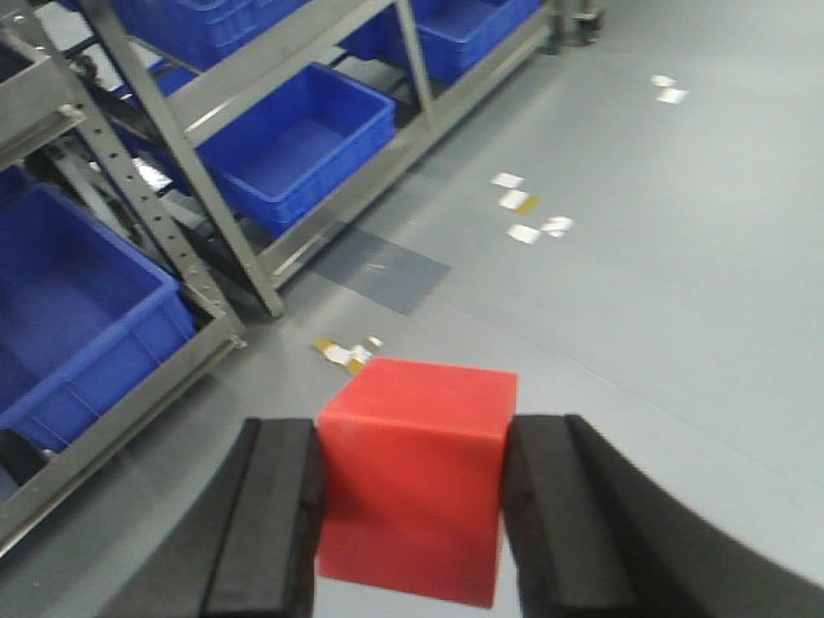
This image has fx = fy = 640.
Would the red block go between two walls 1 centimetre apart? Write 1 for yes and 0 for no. 0
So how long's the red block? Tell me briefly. The actual length of the red block is close to 4.5 centimetres.
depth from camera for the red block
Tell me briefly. The red block lies at roughly 10.8 centimetres from the camera.
